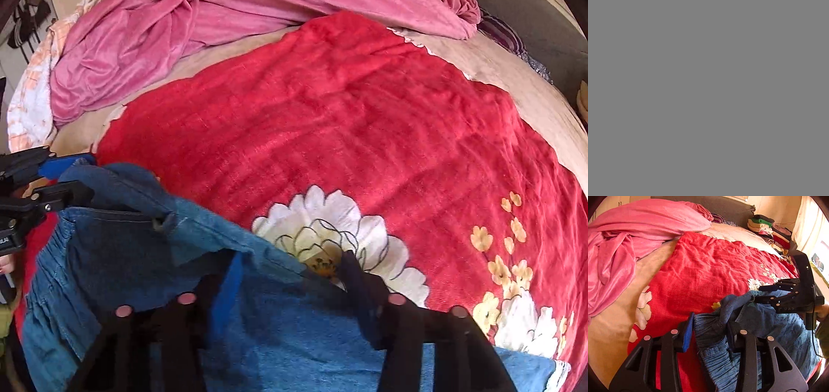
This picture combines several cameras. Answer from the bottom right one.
1. Can you tell how far the red floral blanket at column 708, row 271 is from the camera, in millimetres? Reply in plain English.
About 248 mm from the camera.
2. what depth is the spot at column 631, row 263 at
(Unit: millimetres) Reply in plain English.
Depth: 185 mm.
3. Compute the depth of the spot at column 718, row 305 in camera coordinates. (Unit: millimetres) Reply in plain English.
177 mm.
4. Depth reading at the spot at column 739, row 253, in millimetres? Reply in plain English.
About 374 mm.
5. How far into the scene is the spot at column 727, row 365, counting from the camera, in millimetres? Reply in plain English.
About 98 mm from the camera.
6. Please tell me the depth of the spot at column 723, row 317 as seen from the camera. (Unit: millimetres) Reply in plain English.
Roughly 108 mm.
7. depth from camera for the spot at column 635, row 252
(Unit: millimetres) Reply in plain English.
About 239 mm.
8. what is distance between the spot at column 718, row 305 and the red floral blanket at column 708, row 271
(Unit: millimetres) Reply in plain English.
111 mm
